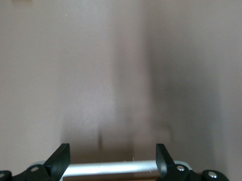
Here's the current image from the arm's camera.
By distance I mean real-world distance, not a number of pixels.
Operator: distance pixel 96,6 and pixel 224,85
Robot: 14.2 inches
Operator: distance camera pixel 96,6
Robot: 14.0 inches
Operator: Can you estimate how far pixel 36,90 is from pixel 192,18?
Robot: 16.3 inches
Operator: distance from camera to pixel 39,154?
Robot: 13.6 inches
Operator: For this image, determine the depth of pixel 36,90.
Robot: 13.9 inches
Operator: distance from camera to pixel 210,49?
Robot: 13.7 inches
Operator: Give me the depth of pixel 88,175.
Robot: 12.9 inches
